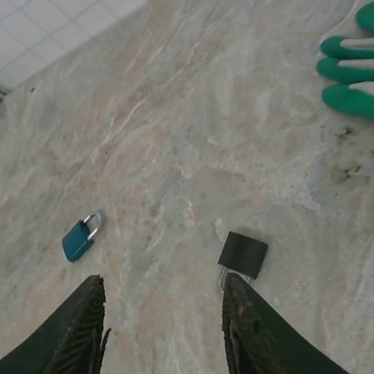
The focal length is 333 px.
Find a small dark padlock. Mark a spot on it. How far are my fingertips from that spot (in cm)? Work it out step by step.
Where the fingertips would meet: at (163, 292), depth ≈ 9.5 cm
Small dark padlock: at (241, 256), depth ≈ 25.2 cm
Forward = object depth - fingertip depth = 25.2 - 9.5 = 15.7 cm
Right of the fingertips ≈ 6.3 cm
Down from the fingertips ≈ 3.0 cm
Straight-line distance = √(forward² + right² + down²) = √(15.7² + 6.3² + 3.0²) = 17.2 cm
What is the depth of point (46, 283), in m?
0.412
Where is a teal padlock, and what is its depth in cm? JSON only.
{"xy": [80, 239], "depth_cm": 38.3}
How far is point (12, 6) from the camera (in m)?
0.621
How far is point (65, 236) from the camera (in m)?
0.402
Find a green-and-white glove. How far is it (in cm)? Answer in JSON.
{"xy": [373, 79], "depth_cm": 23.5}
